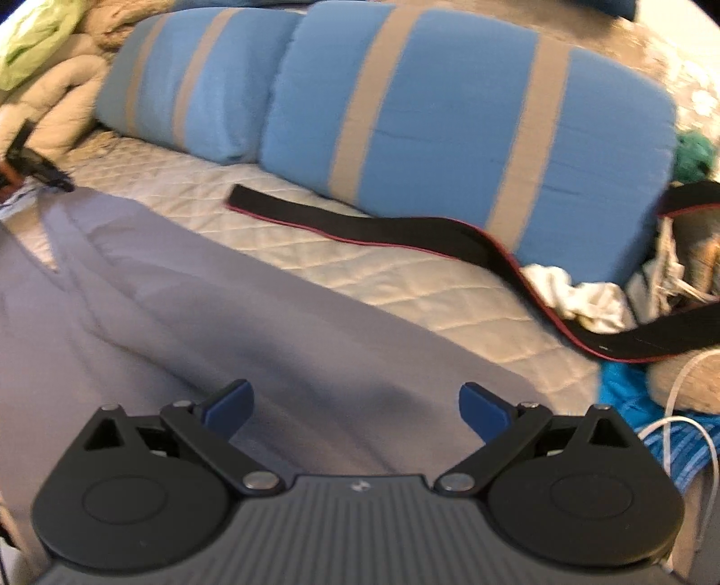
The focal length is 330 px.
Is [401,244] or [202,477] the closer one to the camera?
[202,477]

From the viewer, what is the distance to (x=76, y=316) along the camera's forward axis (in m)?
0.212

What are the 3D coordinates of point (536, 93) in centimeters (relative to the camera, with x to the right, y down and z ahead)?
(20.8, -24.6, 29.2)

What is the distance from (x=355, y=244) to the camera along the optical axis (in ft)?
1.281

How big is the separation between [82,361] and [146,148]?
0.611 m

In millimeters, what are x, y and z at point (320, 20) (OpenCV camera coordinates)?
(-57, -441, 377)

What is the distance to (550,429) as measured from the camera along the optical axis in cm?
7.7

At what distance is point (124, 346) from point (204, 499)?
22.8 cm

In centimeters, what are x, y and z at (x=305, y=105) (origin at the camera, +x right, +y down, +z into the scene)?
(-7.6, -29.1, 42.4)

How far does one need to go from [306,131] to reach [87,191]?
409 millimetres

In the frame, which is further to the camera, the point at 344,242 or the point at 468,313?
the point at 344,242

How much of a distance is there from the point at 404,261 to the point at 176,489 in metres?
0.326

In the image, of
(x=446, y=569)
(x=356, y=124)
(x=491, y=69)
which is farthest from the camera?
(x=356, y=124)

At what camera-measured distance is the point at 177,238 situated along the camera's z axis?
35.5cm

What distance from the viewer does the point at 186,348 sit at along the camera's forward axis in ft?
0.716

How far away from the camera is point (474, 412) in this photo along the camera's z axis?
0.378ft

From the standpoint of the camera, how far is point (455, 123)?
1.130 feet

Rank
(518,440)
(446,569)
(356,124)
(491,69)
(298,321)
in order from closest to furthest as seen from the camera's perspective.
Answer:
1. (446,569)
2. (518,440)
3. (298,321)
4. (491,69)
5. (356,124)

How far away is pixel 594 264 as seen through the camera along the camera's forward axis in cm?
32.2

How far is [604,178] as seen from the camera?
286mm

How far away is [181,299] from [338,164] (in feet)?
0.923

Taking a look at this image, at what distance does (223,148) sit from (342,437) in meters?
0.525

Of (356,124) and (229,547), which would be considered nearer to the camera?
(229,547)
